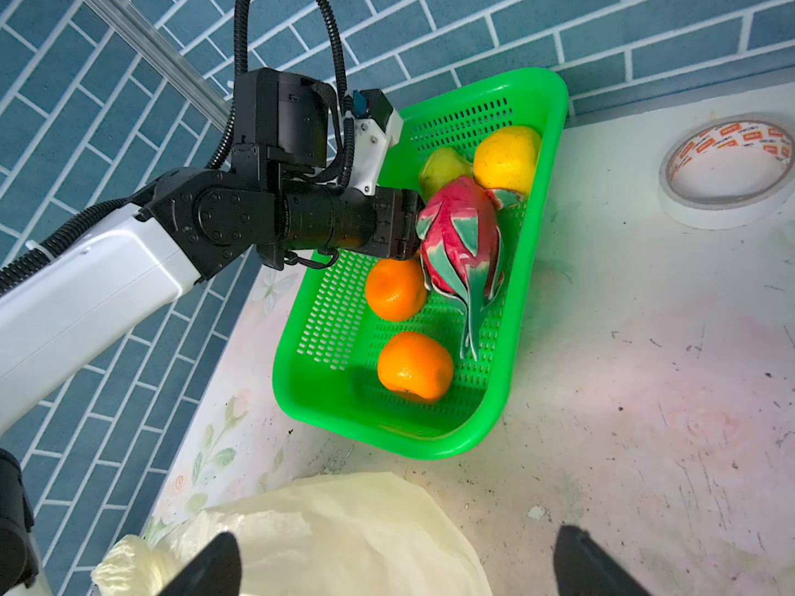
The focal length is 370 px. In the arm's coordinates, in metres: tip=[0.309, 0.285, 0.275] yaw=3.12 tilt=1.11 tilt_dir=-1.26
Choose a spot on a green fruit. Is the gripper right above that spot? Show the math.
Green fruit: at (446, 165)
Spot straight below the gripper: (575, 566)
Offset right in the picture: about -0.034 m
Offset up in the picture: about 0.381 m
Picture right, in the arm's axes = (cos(yaw), sin(yaw)) = (cos(3.12), sin(3.12)) = (-1.000, 0.022)
Picture up, in the arm's axes = (-sin(yaw), cos(yaw)) = (-0.022, -1.000)
Move = offset right * picture right + offset up * picture up = -0.034 * (-1.000, 0.022) + 0.381 * (-0.022, -1.000) = (0.026, -0.382) m
Goal = tip + move = (0.309, 0.285) + (0.026, -0.382) = (0.335, -0.097) m
Distance to move = sqrt(0.026^2 + (-0.382)^2) = 0.383 m
Lined up (within 0.02 m)? 0.383 >= 0.02, so no
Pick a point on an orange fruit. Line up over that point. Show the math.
Orange fruit: at (413, 357)
Spot straight below the gripper: (575, 566)
Offset right in the picture: about -0.092 m
Offset up in the picture: about 0.161 m
Picture right, in the arm's axes = (cos(yaw), sin(yaw)) = (cos(3.12), sin(3.12)) = (-1.000, 0.022)
Picture up, in the arm's axes = (-sin(yaw), cos(yaw)) = (-0.022, -1.000)
Move = offset right * picture right + offset up * picture up = -0.092 * (-1.000, 0.022) + 0.161 * (-0.022, -1.000) = (0.088, -0.163) m
Goal = tip + move = (0.309, 0.285) + (0.088, -0.163) = (0.397, 0.122) m
Distance to move = sqrt(0.088^2 + (-0.163)^2) = 0.185 m
Lined up to begin with (within 0.02 m)? 0.185 >= 0.02, so no
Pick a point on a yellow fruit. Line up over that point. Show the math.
Yellow fruit: at (505, 156)
Spot straight below the gripper: (575, 566)
Offset right in the picture: about 0.031 m (measured in the arm's xy plane; from this camera angle, the point appears left of the landing spot)
Offset up in the picture: about 0.338 m
Picture right, in the arm's axes = (cos(yaw), sin(yaw)) = (cos(3.12), sin(3.12)) = (-1.000, 0.022)
Picture up, in the arm's axes = (-sin(yaw), cos(yaw)) = (-0.022, -1.000)
Move = offset right * picture right + offset up * picture up = 0.031 * (-1.000, 0.022) + 0.338 * (-0.022, -1.000) = (-0.038, -0.337) m
Goal = tip + move = (0.309, 0.285) + (-0.038, -0.337) = (0.271, -0.052) m
Distance to move = sqrt((-0.038)^2 + (-0.337)^2) = 0.339 m
Lined up to begin with (within 0.02 m)? 0.339 >= 0.02, so no
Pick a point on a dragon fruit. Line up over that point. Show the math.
Dragon fruit: at (457, 229)
Spot straight below the gripper: (575, 566)
Offset right in the picture: about -0.025 m
Offset up in the picture: about 0.259 m
Picture right, in the arm's axes = (cos(yaw), sin(yaw)) = (cos(3.12), sin(3.12)) = (-1.000, 0.022)
Picture up, in the arm's axes = (-sin(yaw), cos(yaw)) = (-0.022, -1.000)
Move = offset right * picture right + offset up * picture up = -0.025 * (-1.000, 0.022) + 0.259 * (-0.022, -1.000) = (0.019, -0.260) m
Goal = tip + move = (0.309, 0.285) + (0.019, -0.260) = (0.328, 0.025) m
Distance to move = sqrt(0.019^2 + (-0.260)^2) = 0.261 m
Lined up to begin with (within 0.02 m)? 0.261 >= 0.02, so no
